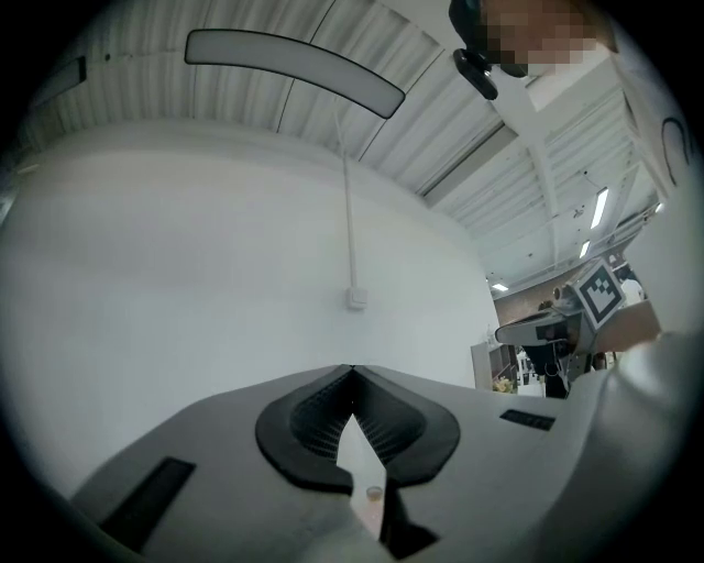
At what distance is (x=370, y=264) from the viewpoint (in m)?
0.88

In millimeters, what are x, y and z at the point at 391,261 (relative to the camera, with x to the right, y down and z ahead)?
(231, -123, 970)

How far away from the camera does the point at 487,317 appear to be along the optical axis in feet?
4.84

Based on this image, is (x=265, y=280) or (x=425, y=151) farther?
(x=425, y=151)

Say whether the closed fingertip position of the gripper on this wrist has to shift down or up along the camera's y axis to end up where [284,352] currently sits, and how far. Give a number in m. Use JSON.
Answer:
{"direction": "down", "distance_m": 0.194}

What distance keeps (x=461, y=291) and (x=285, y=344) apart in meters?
1.42

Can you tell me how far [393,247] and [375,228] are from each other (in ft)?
0.55

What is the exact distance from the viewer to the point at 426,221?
144.8 cm

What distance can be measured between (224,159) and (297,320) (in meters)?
0.98

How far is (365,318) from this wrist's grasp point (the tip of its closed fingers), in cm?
64.3

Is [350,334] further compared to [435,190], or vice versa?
[435,190]

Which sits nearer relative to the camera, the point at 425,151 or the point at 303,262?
the point at 303,262

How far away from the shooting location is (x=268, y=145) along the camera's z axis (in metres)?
0.87

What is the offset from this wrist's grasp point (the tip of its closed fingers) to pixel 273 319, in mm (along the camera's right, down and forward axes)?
(-291, 82, 445)

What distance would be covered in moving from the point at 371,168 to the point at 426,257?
953 millimetres

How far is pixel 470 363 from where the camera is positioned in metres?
1.03

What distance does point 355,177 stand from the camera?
45.45 inches

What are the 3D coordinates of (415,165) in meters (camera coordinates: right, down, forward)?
(0.594, -1.100, 1.325)

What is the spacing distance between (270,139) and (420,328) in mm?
1620

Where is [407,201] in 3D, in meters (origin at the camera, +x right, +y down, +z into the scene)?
(0.515, -0.747, 1.416)

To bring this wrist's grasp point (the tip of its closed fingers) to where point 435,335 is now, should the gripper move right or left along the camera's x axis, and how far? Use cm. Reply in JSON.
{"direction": "right", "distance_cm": 49.7}

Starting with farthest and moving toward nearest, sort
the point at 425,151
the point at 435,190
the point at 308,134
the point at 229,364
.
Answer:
the point at 435,190 > the point at 425,151 > the point at 308,134 > the point at 229,364

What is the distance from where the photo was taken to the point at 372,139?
3.614ft

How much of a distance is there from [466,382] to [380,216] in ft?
4.39

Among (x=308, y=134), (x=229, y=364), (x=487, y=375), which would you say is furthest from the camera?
(x=308, y=134)

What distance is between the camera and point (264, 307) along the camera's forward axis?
1.821 feet

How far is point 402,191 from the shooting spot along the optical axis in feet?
4.75
